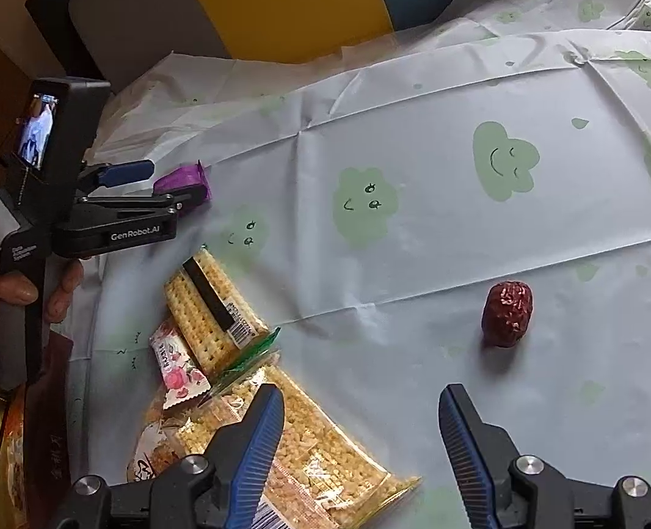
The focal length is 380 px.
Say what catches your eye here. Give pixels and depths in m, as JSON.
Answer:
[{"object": "red date", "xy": [508, 313], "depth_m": 0.158}, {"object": "cracker bags", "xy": [316, 448], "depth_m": 0.160}]

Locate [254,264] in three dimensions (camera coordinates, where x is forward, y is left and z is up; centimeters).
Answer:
(26.0, 4.9, 0.0)

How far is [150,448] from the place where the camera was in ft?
0.65

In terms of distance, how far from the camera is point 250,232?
0.911 feet

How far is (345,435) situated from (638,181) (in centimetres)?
23.0

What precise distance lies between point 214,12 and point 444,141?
2.481 ft

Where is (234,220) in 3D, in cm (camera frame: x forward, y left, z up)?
(29.1, 7.3, 3.5)

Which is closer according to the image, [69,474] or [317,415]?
[317,415]

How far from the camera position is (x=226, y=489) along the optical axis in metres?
0.07

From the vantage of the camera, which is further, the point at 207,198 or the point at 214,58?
the point at 214,58

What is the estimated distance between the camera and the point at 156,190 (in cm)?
31.6

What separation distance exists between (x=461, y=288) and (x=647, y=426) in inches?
4.96

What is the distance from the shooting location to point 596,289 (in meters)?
0.16

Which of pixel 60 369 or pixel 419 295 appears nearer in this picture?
pixel 419 295

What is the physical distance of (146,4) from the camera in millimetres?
676

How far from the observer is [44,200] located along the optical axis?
166 mm

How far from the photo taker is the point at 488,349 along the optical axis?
0.565 feet

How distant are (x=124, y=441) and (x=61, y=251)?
0.494ft
